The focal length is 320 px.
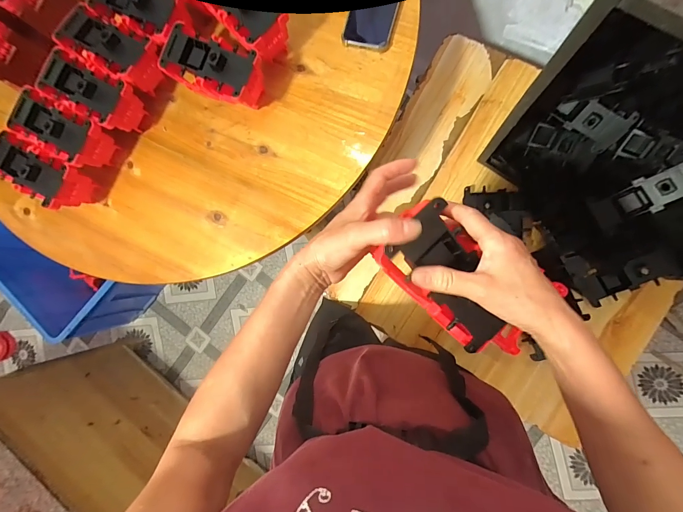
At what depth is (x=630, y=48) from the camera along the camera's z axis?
47.1cm

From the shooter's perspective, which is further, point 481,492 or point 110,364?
point 110,364

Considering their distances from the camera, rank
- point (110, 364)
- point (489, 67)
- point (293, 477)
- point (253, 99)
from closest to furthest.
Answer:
1. point (293, 477)
2. point (253, 99)
3. point (489, 67)
4. point (110, 364)

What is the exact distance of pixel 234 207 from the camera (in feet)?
1.902

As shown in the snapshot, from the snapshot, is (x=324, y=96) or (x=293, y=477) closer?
(x=293, y=477)

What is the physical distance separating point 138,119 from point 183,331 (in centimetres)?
101.2

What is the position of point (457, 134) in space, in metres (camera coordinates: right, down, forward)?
(0.251, -0.264, 0.702)

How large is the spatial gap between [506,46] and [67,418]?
4.927 feet

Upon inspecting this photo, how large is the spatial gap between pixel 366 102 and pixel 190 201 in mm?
363

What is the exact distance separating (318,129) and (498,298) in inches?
16.86

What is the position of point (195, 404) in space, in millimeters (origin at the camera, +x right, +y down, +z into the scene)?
(-136, 139, 301)

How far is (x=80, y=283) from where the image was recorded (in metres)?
1.300

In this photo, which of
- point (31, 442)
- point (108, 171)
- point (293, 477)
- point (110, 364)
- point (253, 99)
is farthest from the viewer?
point (110, 364)

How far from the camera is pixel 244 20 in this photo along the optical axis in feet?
1.632

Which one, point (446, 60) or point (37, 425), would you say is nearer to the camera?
point (446, 60)

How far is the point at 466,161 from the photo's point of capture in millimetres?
691

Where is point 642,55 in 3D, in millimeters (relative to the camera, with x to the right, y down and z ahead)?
(437, -291, 469)

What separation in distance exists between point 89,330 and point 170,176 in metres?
0.872

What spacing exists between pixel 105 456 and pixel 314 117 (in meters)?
1.141

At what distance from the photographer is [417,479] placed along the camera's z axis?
0.633 feet

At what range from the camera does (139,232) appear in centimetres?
59.8

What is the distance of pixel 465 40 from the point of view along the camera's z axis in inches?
27.87

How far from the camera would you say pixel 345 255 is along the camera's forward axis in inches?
11.63
